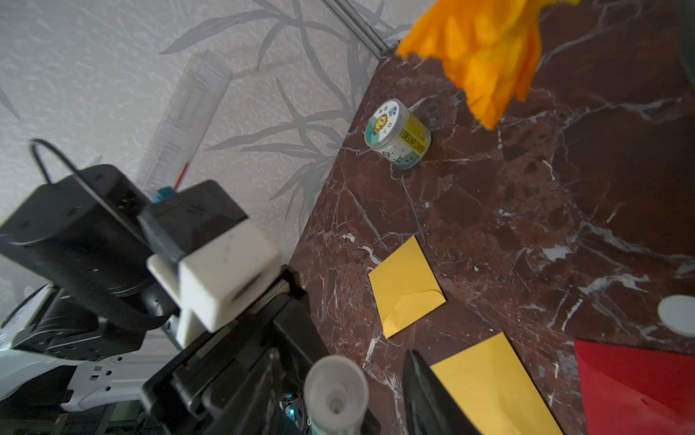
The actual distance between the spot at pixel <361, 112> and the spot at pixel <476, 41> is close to 64 cm.
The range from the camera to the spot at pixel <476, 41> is 7 cm.
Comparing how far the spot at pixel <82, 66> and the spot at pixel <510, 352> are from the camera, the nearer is the spot at pixel <510, 352>.
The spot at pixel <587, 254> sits 23 cm from the camera.
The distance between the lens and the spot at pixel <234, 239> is 9 cm.
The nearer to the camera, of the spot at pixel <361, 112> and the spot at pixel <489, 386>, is the spot at pixel <489, 386>.
